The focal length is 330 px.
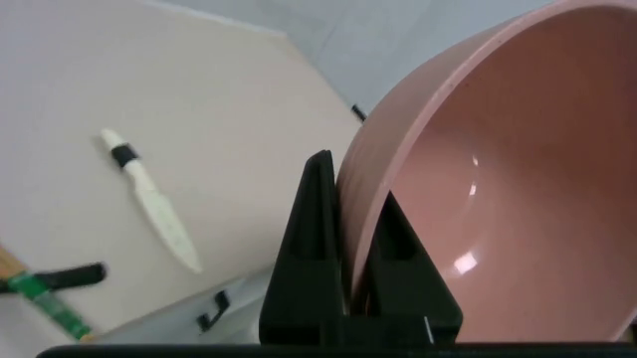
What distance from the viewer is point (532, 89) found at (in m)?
0.125

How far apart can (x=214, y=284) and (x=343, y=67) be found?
112.4 cm

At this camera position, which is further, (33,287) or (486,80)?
(33,287)

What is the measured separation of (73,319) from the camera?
225mm

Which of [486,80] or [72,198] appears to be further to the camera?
[72,198]

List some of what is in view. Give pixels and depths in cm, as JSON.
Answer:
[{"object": "white knife", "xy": [149, 199], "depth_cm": 34.2}, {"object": "black-handled utensil", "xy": [60, 276], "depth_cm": 25.5}]

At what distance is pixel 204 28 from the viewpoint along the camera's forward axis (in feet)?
2.309

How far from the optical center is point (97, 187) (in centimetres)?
32.8

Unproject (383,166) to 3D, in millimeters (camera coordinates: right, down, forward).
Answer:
(14, -4, 73)

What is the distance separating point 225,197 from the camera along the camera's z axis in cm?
41.5

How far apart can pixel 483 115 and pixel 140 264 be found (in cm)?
30.6

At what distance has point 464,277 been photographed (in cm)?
15.7

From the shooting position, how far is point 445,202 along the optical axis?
0.154m

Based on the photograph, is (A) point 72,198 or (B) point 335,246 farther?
(A) point 72,198

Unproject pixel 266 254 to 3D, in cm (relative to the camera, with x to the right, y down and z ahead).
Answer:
(-6.3, 8.6, 39.0)

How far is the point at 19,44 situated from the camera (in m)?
0.397

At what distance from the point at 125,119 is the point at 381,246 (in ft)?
1.404
